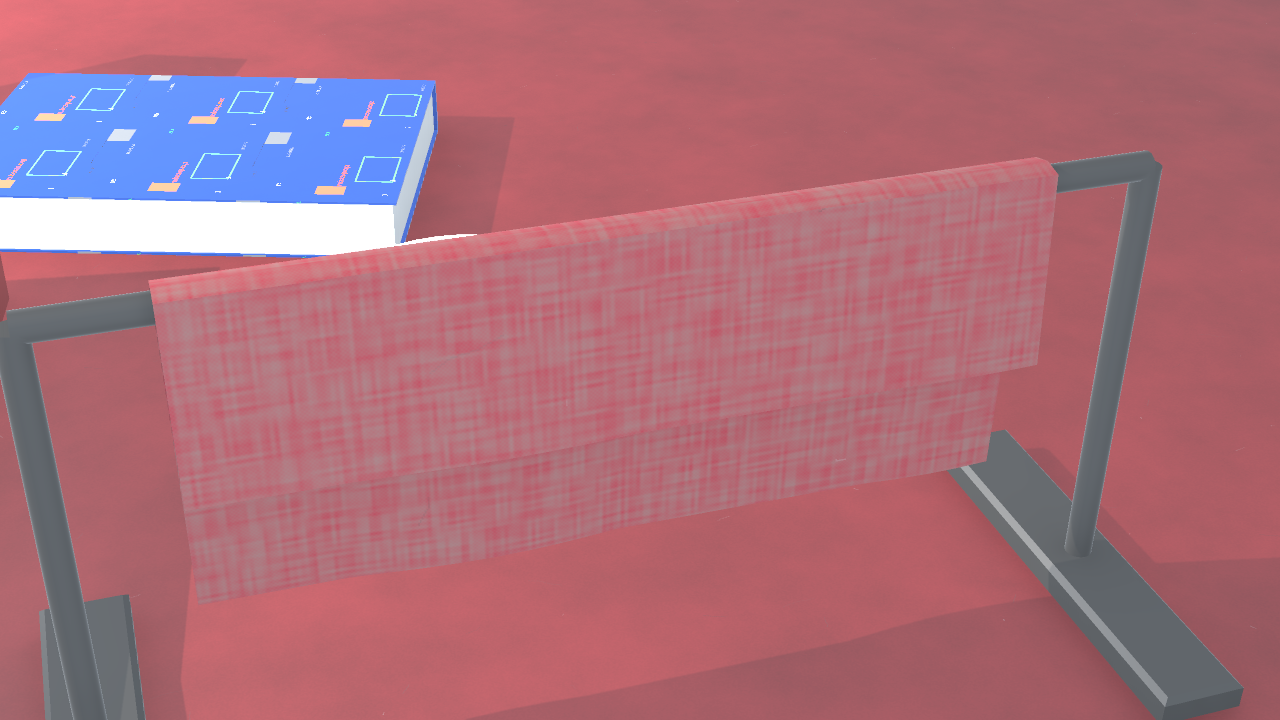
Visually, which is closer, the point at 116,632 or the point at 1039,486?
the point at 116,632

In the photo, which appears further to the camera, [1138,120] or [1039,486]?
[1138,120]

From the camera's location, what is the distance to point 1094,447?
599mm

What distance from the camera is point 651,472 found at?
0.561 m

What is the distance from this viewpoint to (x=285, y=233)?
832 millimetres

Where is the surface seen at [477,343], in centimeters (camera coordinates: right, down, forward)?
(-4.6, -0.5, 49.1)

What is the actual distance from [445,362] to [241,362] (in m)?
0.057

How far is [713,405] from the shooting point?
52.8 centimetres

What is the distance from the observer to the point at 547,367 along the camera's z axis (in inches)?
19.76

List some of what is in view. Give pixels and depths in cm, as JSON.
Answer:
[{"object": "book", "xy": [212, 164], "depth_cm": 85.6}]

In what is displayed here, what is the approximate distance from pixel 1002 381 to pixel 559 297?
1.028ft

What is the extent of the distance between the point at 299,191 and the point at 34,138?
0.512 ft

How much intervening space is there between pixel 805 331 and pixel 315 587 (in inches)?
8.41

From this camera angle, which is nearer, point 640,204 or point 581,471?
point 581,471

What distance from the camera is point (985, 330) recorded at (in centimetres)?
54.7

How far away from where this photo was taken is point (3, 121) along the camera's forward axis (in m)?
0.897

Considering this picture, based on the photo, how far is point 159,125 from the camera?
895 mm

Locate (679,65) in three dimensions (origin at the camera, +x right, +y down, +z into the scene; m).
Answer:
(0.024, -0.180, 1.056)
